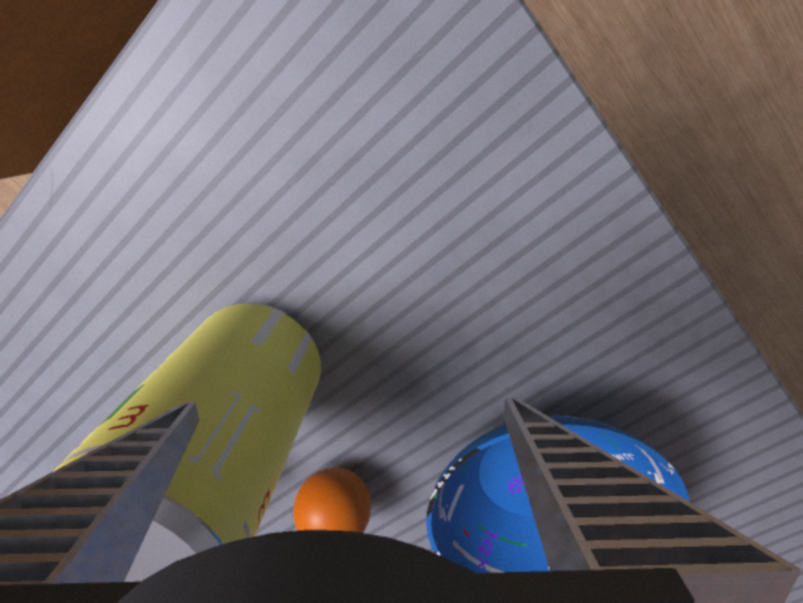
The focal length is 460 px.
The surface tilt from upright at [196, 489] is 0°.
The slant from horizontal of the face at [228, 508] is 90°.
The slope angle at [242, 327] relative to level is 90°.
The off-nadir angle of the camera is 25°.
